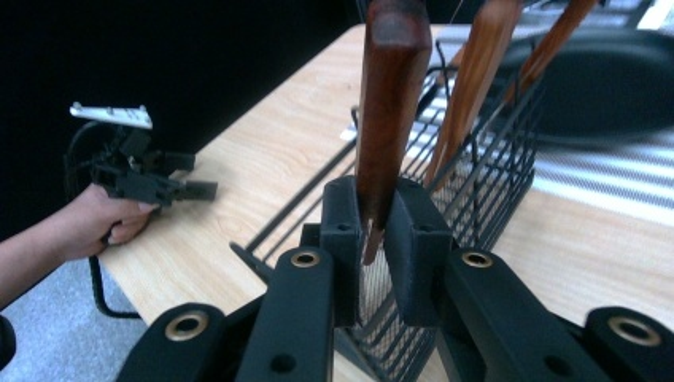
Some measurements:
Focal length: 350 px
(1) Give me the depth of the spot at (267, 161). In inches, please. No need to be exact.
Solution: 18 in
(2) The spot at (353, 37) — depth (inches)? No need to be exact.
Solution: 26 in
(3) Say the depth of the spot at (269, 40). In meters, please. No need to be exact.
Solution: 1.06 m
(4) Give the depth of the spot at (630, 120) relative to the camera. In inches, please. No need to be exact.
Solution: 12 in
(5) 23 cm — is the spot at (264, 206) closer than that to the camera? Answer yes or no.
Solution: no
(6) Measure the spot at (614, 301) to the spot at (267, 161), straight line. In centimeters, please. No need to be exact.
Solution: 38 cm
